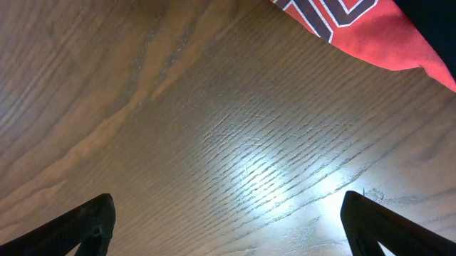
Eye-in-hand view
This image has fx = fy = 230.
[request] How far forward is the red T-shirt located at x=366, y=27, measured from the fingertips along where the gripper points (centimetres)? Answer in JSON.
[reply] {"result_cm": 9.7}
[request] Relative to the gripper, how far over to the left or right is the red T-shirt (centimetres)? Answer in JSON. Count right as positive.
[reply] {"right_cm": 9.4}
